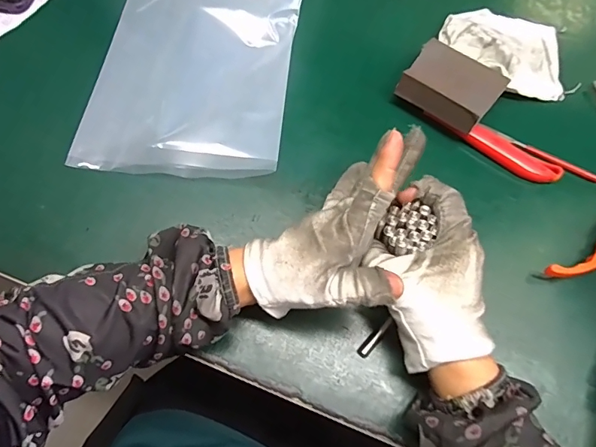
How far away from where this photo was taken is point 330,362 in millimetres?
323

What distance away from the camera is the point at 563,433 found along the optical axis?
0.316 m

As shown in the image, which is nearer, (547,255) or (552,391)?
(552,391)

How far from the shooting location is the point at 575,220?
0.371 meters

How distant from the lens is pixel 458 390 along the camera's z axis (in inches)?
10.63

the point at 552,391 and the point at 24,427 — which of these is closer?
the point at 24,427

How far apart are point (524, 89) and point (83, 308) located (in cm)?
41.1

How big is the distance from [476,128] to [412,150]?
0.134 meters

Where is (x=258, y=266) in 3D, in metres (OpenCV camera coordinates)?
(-0.027, 0.027, 0.287)

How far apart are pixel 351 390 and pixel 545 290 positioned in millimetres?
171

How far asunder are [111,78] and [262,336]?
27.7 centimetres

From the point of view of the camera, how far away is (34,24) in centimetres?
42.5

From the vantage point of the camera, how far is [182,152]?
0.348 metres

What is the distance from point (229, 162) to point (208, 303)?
4.95 inches

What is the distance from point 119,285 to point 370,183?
0.171 metres

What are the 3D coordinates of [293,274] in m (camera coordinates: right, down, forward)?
(-0.004, 0.031, 0.274)

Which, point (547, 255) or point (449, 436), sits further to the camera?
point (547, 255)

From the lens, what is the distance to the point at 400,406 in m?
0.317

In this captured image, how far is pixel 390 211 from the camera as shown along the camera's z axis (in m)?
0.307

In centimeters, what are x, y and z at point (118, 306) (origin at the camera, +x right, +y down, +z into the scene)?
(-11.0, 5.0, 26.2)

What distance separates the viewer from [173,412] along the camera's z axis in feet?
1.574

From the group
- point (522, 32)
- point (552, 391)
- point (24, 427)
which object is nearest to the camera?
point (24, 427)

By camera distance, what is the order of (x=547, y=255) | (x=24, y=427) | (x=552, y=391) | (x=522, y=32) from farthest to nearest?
1. (x=522, y=32)
2. (x=547, y=255)
3. (x=552, y=391)
4. (x=24, y=427)
